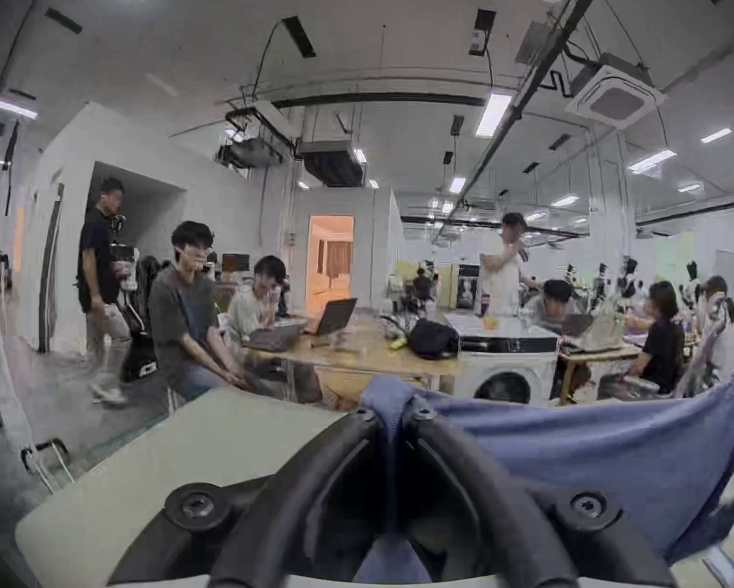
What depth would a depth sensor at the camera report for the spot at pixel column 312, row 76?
4.21 m
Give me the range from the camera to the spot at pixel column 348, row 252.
6.50 m
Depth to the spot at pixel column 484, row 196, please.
8.23 m
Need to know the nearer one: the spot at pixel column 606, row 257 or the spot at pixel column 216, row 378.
the spot at pixel column 216, row 378
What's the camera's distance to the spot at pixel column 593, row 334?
1.29 m
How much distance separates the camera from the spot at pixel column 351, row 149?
4.80 m
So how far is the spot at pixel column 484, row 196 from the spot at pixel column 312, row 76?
6.68 m
